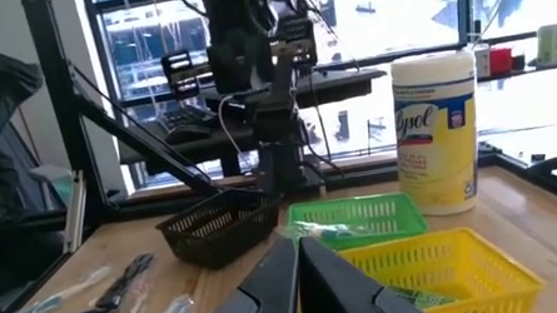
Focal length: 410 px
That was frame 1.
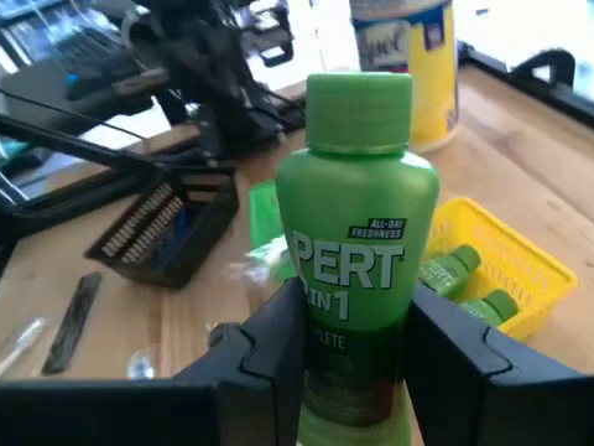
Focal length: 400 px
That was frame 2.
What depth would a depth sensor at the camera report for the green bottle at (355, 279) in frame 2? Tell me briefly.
Around 8 centimeters.
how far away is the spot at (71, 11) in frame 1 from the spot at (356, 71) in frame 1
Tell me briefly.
It's about 261 centimeters.
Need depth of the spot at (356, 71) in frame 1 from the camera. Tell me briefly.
That's 125 centimeters.
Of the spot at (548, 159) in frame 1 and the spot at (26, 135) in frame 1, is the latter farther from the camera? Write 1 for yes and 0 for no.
1
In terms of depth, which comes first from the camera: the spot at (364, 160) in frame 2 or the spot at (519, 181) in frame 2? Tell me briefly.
The spot at (364, 160) in frame 2 is in front.
